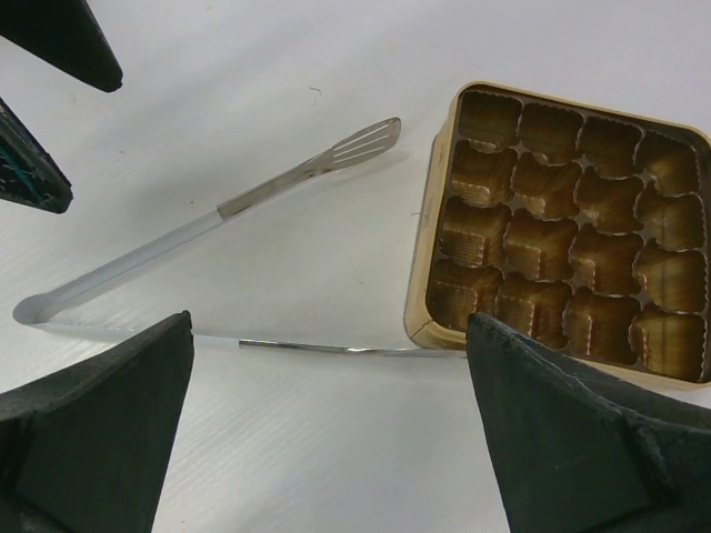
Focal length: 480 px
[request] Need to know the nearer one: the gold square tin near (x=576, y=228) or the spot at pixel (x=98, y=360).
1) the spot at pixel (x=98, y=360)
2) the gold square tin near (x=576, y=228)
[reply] 1
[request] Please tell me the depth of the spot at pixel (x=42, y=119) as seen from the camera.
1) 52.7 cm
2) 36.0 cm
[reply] 2
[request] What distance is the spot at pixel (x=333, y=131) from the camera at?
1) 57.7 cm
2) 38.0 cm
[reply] 2
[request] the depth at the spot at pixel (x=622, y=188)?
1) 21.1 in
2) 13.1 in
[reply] 2
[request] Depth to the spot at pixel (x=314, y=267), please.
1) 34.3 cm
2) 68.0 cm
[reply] 1
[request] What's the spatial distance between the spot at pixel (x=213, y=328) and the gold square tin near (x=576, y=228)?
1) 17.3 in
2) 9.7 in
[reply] 2
